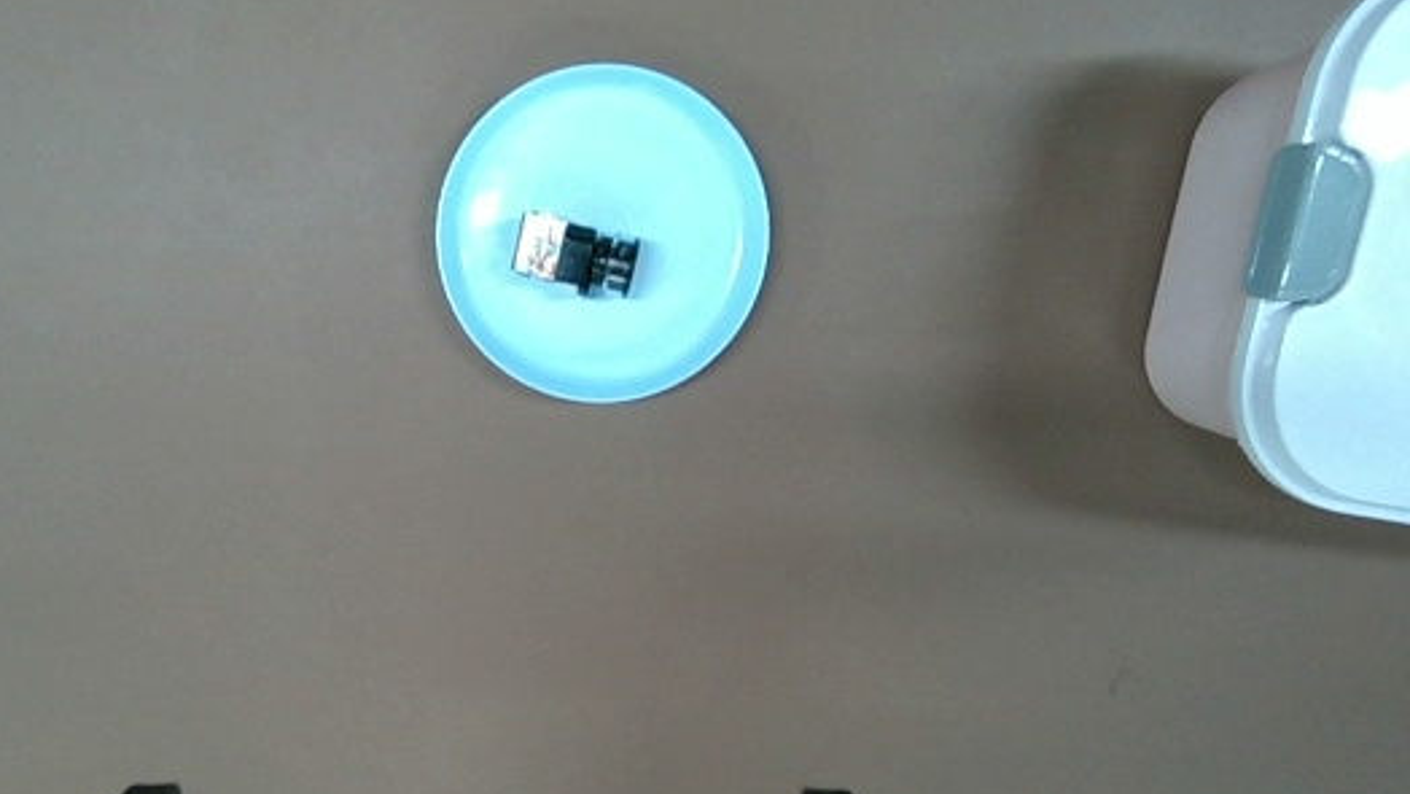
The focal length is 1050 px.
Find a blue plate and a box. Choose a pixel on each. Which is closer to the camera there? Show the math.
Blue plate: pixel (617, 348), depth ≈ 60.4 cm
Box: pixel (1330, 308), depth ≈ 44.2 cm
Compare the depths: 44.2 < 60.4
Closer to the camera: box
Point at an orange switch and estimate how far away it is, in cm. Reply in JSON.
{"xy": [571, 257], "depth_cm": 57.0}
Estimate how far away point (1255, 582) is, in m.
0.621
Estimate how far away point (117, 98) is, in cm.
59.5
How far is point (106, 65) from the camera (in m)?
0.593
